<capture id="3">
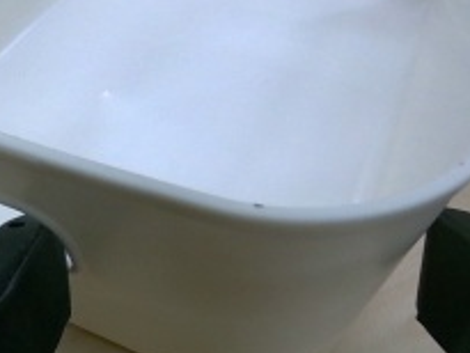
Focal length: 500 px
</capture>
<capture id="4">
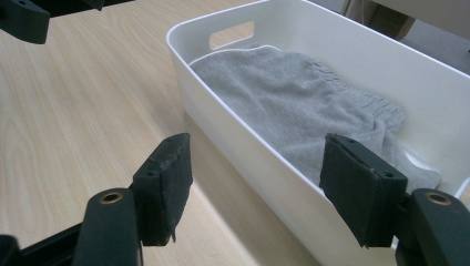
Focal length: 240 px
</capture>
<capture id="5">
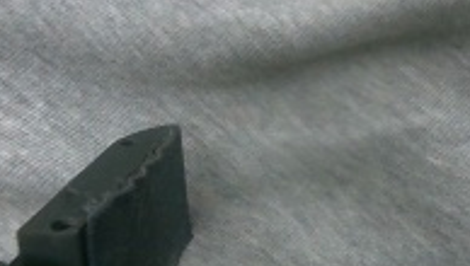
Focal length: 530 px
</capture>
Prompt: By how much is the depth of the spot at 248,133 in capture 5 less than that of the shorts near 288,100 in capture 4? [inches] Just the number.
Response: 6.4

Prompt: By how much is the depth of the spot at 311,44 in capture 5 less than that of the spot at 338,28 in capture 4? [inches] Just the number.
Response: 7.3

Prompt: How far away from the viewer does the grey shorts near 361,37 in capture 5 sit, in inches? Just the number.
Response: 4.1

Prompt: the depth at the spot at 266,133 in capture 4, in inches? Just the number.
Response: 9.9

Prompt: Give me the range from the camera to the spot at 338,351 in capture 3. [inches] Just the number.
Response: 6.0

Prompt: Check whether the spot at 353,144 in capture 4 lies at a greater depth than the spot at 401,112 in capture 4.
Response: No

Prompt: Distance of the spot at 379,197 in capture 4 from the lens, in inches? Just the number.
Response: 2.7

